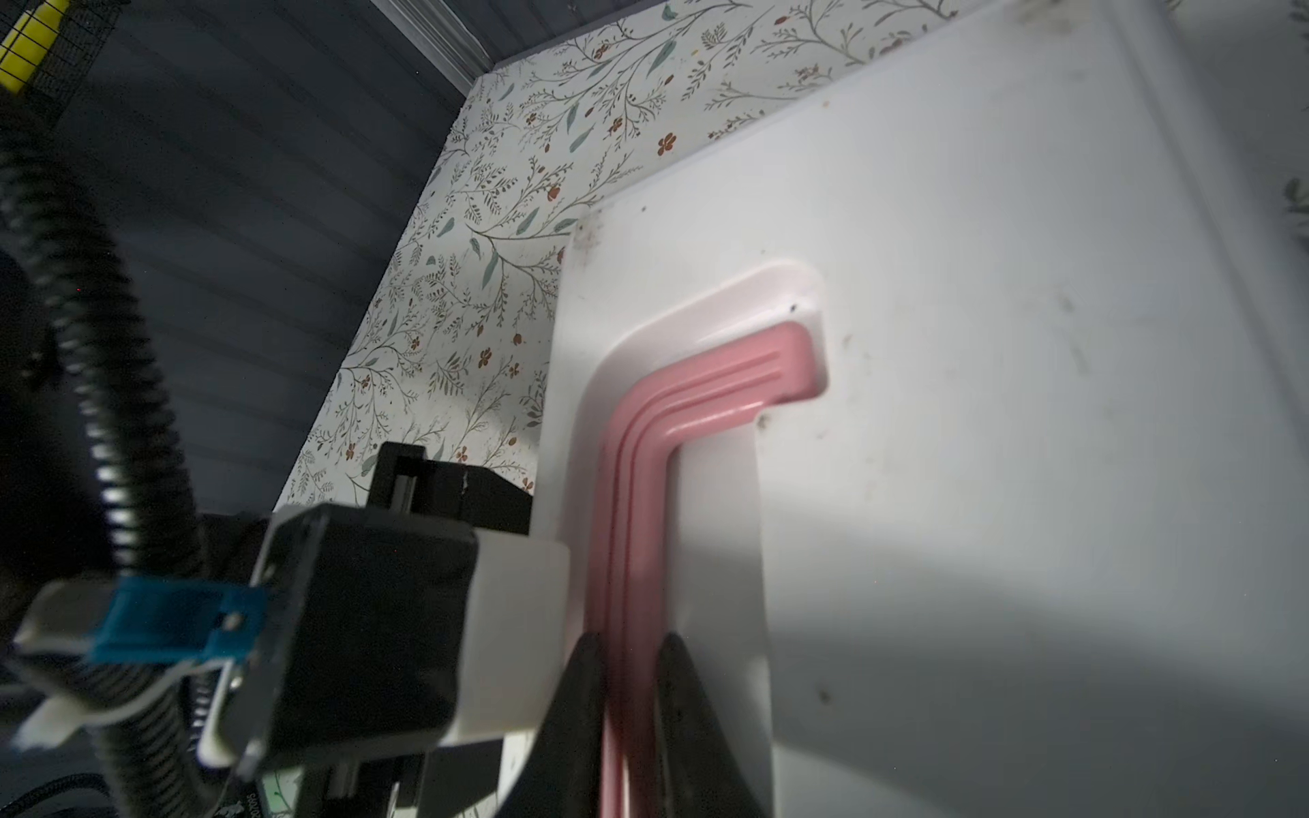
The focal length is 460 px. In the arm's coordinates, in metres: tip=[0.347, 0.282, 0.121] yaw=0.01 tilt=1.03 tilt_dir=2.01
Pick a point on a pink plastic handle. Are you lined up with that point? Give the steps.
Pink plastic handle: at (702, 396)
Going straight down, the gripper lands at: (625, 660)
Offset right in the image ~ 0.023 m
Offset up in the image ~ 0.049 m
Image right, in the arm's axes = (cos(yaw), sin(yaw)) = (cos(0.01), sin(0.01)) = (1.000, 0.010)
Image up, in the arm's axes = (-sin(yaw), cos(yaw)) = (-0.010, 1.000)
Move = offset right * image right + offset up * image up = 0.023 * (1.000, 0.010) + 0.049 * (-0.010, 1.000) = (0.023, 0.049) m
New position = tip + move = (0.347, 0.282) + (0.023, 0.049) = (0.370, 0.331) m
Length of the move = sqrt(0.023**2 + 0.049**2) = 0.054 m
Lined up (within 0.02 m)? 0.054 >= 0.02, so no
